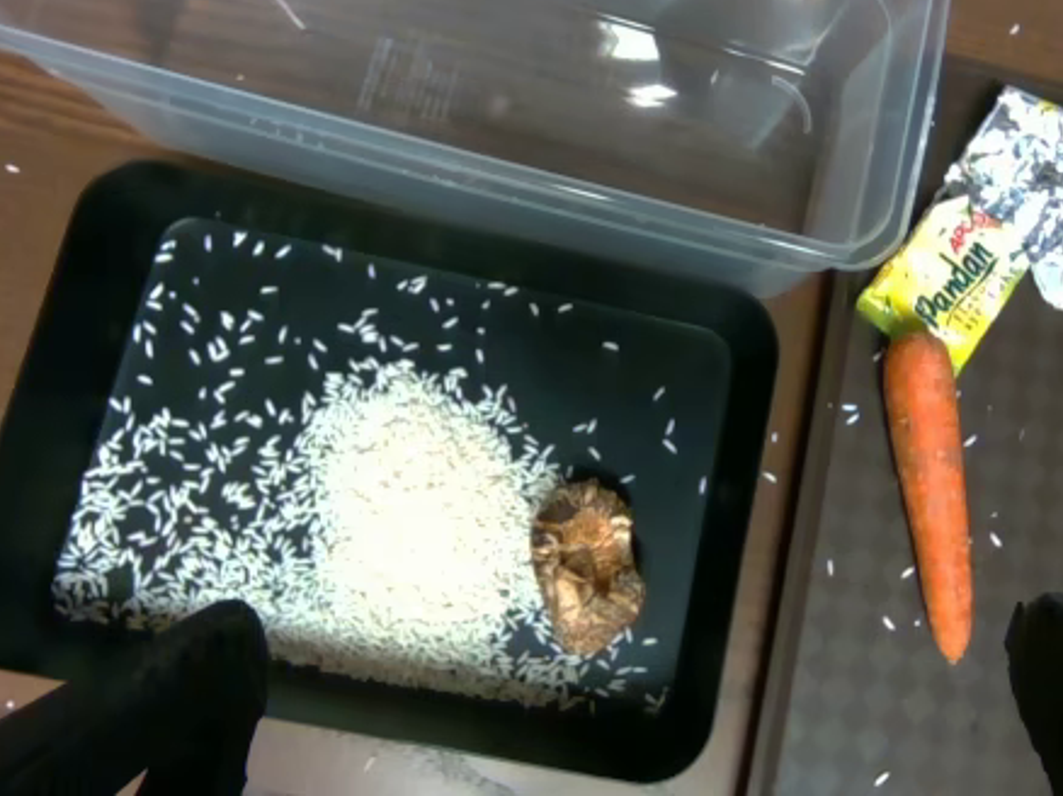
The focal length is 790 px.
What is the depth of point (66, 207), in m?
0.330
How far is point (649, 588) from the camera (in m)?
0.324
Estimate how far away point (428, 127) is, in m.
0.346
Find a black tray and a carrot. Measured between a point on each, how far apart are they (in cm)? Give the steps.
Black tray: pixel (692, 331), depth ≈ 34.2 cm
Carrot: pixel (918, 372), depth ≈ 32.1 cm
Gap across the image ≈ 9.2 cm
Depth gap = 34.2 − 32.1 = 2.1 cm
Straight-line distance = √(gap across the image² + depth gap²) = √(9.2² + 2.1²) = 9.4 cm
